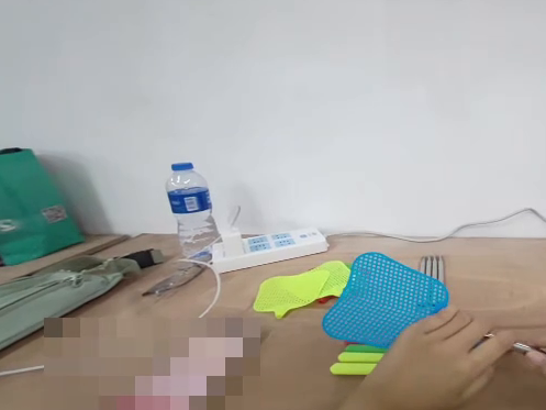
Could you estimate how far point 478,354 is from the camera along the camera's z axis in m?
0.26

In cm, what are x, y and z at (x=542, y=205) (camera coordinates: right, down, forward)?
(51.2, 1.2, 56.4)

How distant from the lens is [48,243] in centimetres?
93.1

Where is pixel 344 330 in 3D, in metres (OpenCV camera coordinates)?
(0.065, 0.150, 0.333)

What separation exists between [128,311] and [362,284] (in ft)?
1.33

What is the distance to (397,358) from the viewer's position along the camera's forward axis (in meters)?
0.29

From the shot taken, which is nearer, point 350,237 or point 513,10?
point 513,10

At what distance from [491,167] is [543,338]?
17.18 inches

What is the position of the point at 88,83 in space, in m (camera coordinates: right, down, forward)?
(-0.343, -0.326, 0.855)

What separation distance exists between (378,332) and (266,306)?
0.24m

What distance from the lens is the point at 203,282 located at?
69.1 cm

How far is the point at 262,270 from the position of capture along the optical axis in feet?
2.22

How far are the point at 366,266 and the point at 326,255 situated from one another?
1.152ft

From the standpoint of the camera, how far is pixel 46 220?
3.048 feet

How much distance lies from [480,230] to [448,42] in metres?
0.48

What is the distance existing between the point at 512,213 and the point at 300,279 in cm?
43.1

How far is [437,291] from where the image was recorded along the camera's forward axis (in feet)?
0.99

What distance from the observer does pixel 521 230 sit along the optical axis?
1.946 ft

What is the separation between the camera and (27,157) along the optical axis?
36.68 inches
